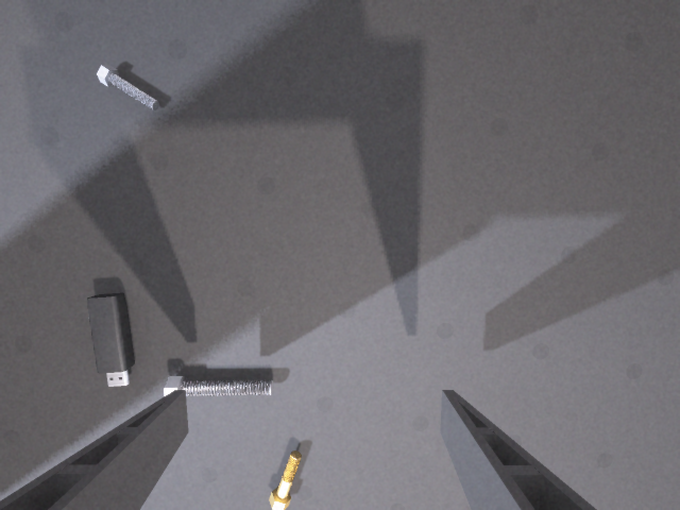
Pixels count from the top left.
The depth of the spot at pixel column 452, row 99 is 126 mm.
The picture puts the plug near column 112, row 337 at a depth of 126 mm.
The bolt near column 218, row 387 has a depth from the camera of 130 mm.
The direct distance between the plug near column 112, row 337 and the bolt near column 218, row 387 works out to 46 mm.
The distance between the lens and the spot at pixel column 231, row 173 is 128 mm.
